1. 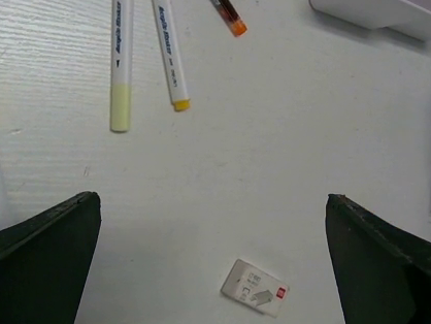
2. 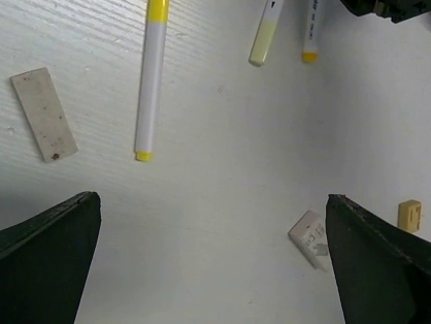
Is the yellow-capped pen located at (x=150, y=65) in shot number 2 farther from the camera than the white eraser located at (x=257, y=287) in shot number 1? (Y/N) N.
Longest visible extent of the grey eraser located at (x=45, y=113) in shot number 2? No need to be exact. ~2 inches.
